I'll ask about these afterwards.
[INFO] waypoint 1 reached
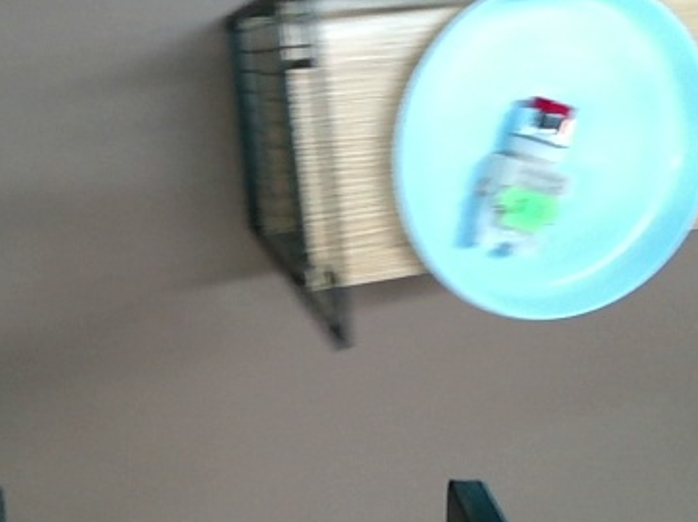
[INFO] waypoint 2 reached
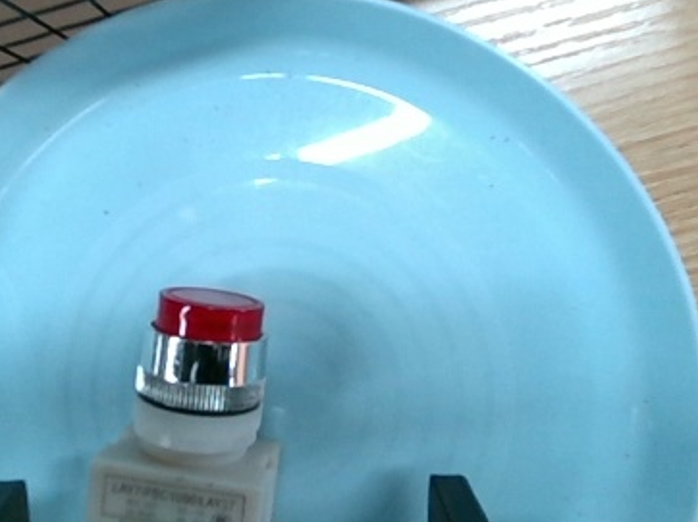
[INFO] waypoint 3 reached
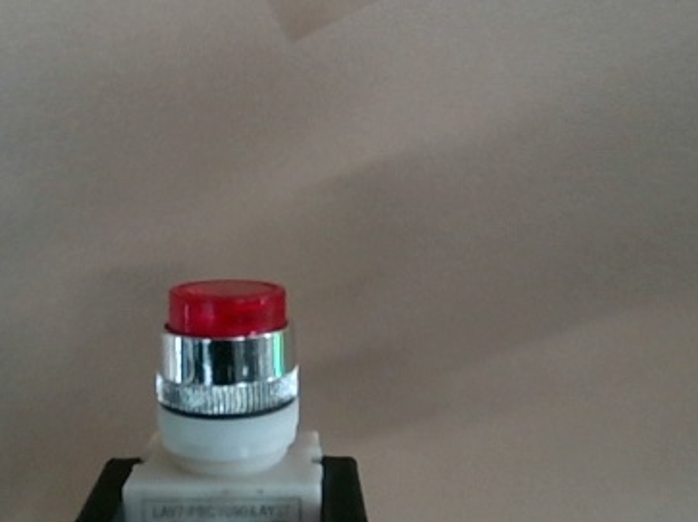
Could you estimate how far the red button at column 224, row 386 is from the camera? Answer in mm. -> ~145 mm.
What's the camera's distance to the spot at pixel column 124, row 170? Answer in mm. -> ~189 mm.
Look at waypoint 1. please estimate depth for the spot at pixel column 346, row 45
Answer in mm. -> ~368 mm.
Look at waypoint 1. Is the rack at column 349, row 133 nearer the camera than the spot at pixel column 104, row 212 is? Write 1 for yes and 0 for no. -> 1
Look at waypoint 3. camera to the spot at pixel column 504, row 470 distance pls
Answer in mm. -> ~237 mm.
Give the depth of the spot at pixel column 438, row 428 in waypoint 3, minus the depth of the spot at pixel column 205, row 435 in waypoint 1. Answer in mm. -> -357 mm.
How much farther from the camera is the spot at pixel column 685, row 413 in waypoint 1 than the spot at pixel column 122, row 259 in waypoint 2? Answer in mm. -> 536 mm.
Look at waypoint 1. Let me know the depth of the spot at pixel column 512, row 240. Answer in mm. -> ~407 mm.
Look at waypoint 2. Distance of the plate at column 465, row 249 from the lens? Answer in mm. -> ~174 mm.
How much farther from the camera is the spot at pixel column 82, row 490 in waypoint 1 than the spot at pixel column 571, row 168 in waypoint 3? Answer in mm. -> 367 mm.
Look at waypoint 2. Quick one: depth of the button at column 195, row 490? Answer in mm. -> ~151 mm.
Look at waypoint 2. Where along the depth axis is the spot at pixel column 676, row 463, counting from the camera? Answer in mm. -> ~167 mm.
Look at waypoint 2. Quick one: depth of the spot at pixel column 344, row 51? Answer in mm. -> ~164 mm.
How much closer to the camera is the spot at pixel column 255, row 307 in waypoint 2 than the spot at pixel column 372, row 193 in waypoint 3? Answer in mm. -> 40 mm.
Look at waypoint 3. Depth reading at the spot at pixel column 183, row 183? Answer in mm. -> ~192 mm.
